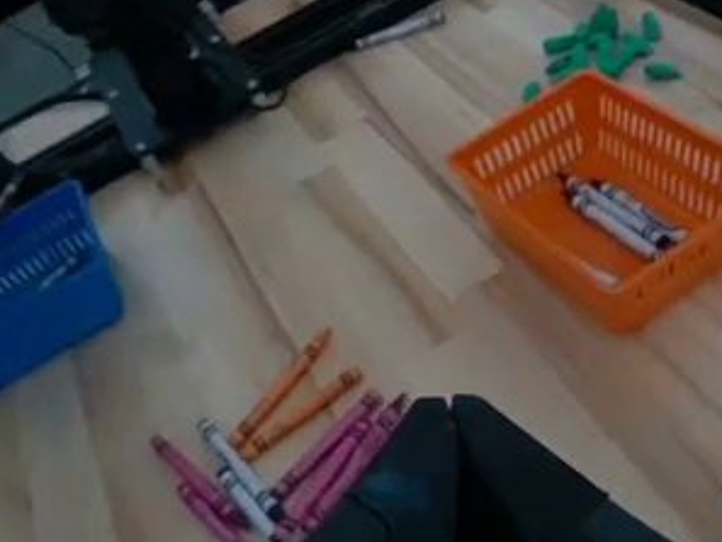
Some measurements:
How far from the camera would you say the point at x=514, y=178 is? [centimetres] about 50.5 centimetres
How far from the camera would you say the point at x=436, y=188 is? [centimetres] about 55.0 centimetres
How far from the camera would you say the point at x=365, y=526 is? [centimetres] about 6.8 centimetres
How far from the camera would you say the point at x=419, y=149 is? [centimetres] about 58.2 centimetres
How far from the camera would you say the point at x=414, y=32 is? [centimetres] about 69.1 centimetres
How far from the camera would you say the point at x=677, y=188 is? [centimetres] about 46.4 centimetres
